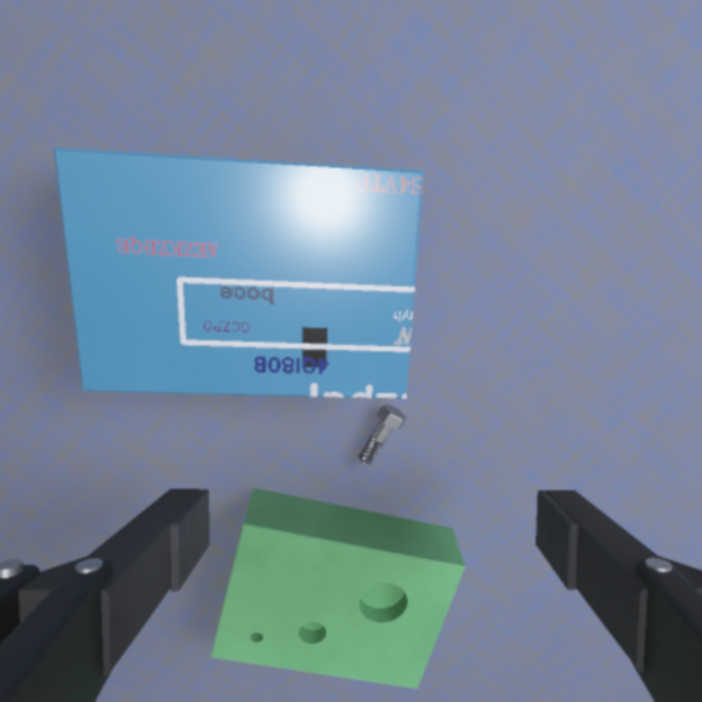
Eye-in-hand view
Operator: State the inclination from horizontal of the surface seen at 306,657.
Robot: 0 degrees.
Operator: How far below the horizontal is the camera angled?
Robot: 72 degrees.
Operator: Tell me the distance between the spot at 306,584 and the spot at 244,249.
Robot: 12 centimetres.
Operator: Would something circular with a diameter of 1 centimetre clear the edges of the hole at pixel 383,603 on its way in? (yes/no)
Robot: Yes.
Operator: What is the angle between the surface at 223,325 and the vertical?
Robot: 90 degrees.
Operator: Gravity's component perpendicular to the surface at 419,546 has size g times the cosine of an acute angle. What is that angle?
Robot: 90 degrees.
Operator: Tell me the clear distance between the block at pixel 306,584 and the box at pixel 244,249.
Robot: 5 centimetres.
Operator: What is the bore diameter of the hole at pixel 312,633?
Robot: 1 centimetre.
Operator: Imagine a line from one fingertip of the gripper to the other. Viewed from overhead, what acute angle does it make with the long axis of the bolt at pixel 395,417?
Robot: 61 degrees.
